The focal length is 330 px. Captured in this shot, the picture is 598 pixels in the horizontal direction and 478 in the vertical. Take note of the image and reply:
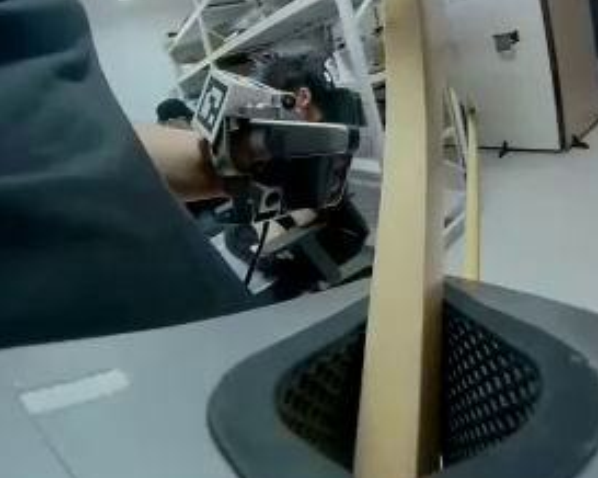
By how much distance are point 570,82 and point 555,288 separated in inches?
67.98

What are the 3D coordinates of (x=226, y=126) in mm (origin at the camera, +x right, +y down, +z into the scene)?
(-73, -103, 318)

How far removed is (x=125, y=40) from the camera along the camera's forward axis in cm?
373.8

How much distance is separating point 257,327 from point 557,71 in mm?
2591

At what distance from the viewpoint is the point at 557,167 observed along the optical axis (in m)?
1.83

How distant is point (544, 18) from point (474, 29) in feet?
2.02

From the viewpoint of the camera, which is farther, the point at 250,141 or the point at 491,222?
the point at 491,222

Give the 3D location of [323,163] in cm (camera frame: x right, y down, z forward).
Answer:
(2.2, -7.4, 32.9)

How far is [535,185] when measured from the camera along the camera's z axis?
5.900ft

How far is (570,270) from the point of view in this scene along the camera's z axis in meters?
1.20

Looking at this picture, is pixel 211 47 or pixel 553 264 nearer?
pixel 553 264

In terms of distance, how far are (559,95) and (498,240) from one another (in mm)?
1279

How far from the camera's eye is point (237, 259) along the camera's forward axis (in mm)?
1247

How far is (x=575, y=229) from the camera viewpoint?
53.18 inches

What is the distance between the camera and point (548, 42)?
1.51 meters

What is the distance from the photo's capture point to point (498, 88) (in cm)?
208.3
